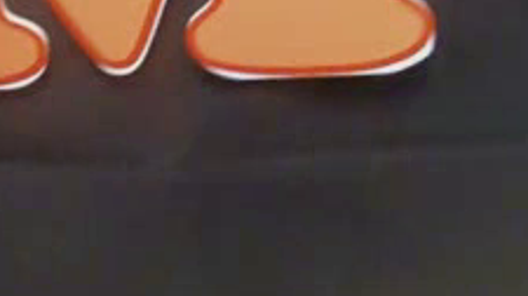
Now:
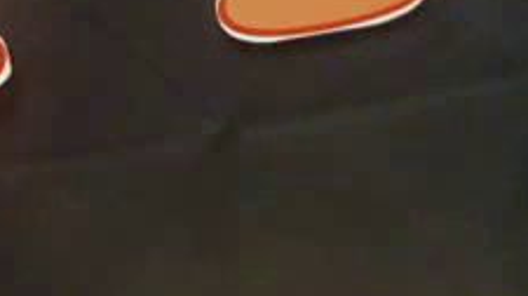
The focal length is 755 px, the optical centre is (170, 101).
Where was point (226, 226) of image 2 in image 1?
out of view
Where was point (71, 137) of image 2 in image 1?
[459, 126]
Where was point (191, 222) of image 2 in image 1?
out of view
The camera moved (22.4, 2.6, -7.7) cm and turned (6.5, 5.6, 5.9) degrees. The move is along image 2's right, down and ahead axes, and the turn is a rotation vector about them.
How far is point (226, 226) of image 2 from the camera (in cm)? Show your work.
Match in image 1: out of view, so can't triangulate
Estimated depth ~ 62.0 cm
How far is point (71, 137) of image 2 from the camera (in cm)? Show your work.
Match in image 1: (459, 126)
Lens distortion: too large to triangulate
Estimated depth ~ 56.9 cm
